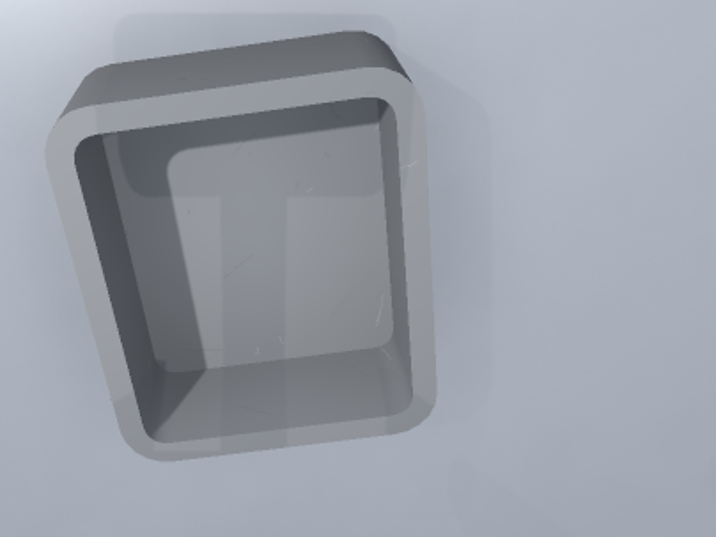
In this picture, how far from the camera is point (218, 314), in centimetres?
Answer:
That's 25.8 cm.
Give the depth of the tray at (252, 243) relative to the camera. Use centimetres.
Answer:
The depth is 24.9 cm.
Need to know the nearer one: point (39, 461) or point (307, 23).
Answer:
Closer: point (307, 23)
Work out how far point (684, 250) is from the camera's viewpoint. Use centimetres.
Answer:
Roughly 27.0 cm from the viewpoint.
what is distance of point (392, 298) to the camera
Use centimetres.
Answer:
The depth is 25.9 cm.
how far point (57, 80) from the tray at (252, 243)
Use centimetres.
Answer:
That's roughly 6.9 cm.
